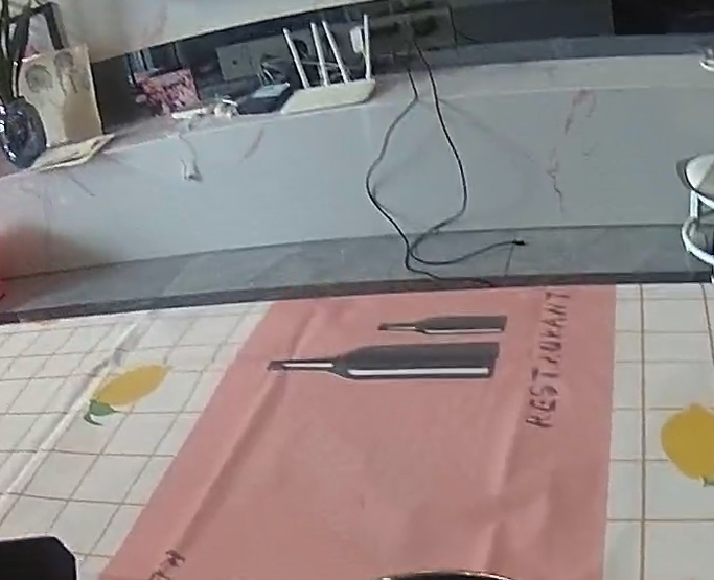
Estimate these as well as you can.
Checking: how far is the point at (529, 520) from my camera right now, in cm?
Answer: roughly 40.5 centimetres
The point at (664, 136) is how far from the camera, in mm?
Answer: roughly 1428 millimetres
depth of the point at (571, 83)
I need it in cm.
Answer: roughly 148.1 centimetres
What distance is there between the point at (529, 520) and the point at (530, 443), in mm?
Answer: roughly 64 millimetres
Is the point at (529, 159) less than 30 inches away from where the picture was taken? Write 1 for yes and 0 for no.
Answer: 0
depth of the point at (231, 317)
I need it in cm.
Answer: roughly 68.8 centimetres
